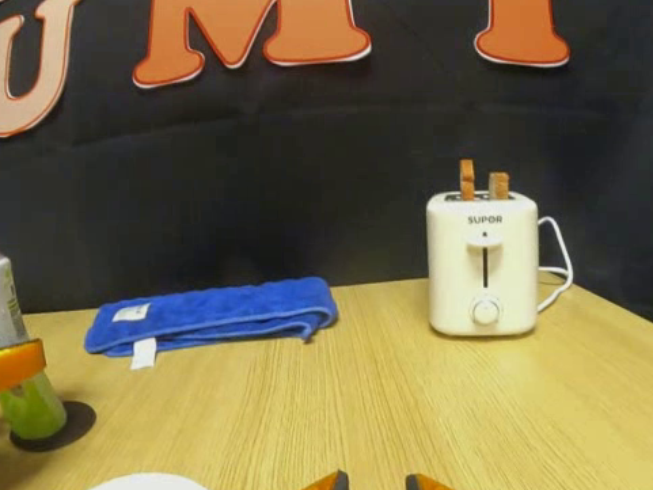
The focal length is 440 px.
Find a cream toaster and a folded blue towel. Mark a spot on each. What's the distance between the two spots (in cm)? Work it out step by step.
Cream toaster: at (485, 264), depth ~ 47.7 cm
Folded blue towel: at (209, 315), depth ~ 59.2 cm
Gap in the image plane ~ 36.5 cm
Depth gap = 59.2 - 47.7 = 11.5 cm
Total distance = sqrt(gap in the image plane**2 + depth gap**2) = sqrt(36.5**2 + 11.5**2) = 38.3 cm
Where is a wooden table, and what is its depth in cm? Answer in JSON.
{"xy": [612, 440], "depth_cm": 27.2}
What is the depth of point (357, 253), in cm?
74.3
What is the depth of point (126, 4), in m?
0.533
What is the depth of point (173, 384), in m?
0.438
